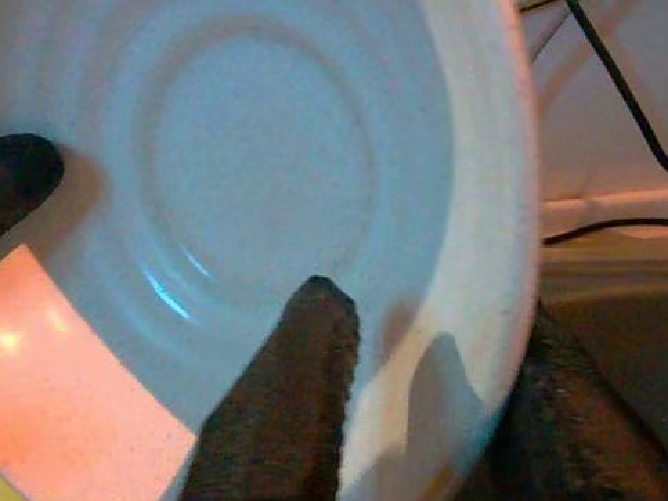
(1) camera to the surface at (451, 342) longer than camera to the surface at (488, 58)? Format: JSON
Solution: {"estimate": true}
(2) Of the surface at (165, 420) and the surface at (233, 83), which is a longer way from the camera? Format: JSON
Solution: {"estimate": "surface at (165, 420)"}
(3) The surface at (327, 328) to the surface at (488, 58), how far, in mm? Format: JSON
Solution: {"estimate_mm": 43}
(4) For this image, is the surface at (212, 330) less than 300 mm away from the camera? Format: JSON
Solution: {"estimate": true}
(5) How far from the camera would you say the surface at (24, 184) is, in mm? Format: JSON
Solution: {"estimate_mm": 157}
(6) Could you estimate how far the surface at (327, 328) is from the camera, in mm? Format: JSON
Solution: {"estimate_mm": 82}
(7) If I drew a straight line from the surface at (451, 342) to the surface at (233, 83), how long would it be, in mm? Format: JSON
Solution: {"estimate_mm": 79}
